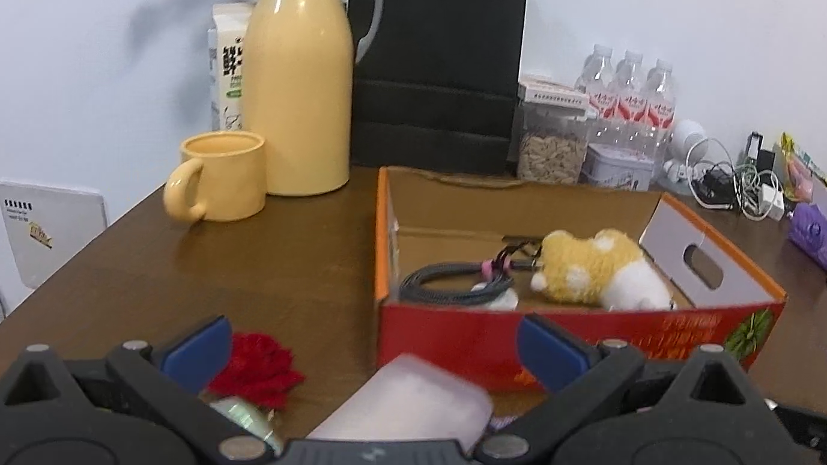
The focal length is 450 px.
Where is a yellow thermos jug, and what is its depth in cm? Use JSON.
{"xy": [297, 43], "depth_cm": 47.2}
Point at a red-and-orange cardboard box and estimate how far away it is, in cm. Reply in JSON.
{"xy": [431, 217], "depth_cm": 45.6}
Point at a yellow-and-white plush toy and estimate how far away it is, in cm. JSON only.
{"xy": [608, 271], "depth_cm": 32.6}
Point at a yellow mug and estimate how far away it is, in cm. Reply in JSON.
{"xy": [224, 166], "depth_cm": 44.2}
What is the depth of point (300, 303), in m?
0.346
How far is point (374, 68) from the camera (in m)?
0.623
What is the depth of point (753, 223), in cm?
56.9
